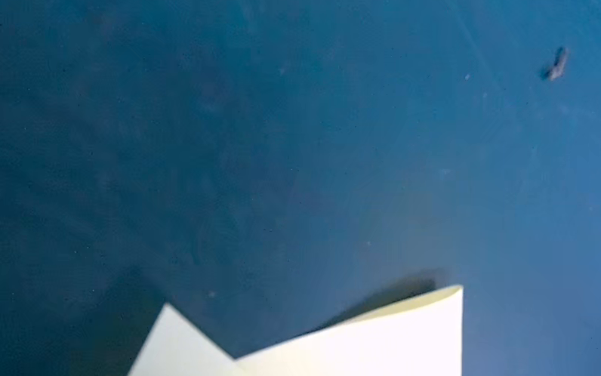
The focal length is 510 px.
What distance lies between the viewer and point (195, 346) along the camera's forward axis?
0.076m

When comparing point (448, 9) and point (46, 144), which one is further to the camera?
point (448, 9)

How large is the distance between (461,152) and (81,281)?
0.078 metres

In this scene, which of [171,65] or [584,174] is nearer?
[171,65]

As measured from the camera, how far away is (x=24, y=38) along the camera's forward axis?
64mm

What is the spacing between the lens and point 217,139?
78 millimetres

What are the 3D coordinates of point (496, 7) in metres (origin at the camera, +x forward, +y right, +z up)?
(0.112, 0.043, 0.036)

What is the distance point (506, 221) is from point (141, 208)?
0.087 meters

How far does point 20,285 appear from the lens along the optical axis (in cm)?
6.4

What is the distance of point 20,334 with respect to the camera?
0.210 feet

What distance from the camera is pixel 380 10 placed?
9.4cm

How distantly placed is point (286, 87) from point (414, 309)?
0.163 feet

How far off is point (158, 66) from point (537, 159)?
3.76 inches

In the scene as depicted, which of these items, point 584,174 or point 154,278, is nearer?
point 154,278

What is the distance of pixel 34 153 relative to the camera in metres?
0.065

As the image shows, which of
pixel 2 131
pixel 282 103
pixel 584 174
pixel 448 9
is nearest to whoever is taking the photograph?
pixel 2 131

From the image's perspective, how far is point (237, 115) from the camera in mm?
79

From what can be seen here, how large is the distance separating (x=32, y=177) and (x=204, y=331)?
31 millimetres

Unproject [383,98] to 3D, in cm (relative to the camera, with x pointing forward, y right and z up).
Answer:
(9.5, 1.6, 1.5)

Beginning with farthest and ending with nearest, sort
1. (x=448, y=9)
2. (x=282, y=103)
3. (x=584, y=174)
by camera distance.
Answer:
(x=584, y=174) > (x=448, y=9) > (x=282, y=103)

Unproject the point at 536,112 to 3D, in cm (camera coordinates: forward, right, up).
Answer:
(12.4, 5.9, 1.7)

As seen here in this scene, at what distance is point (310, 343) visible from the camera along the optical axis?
0.287ft
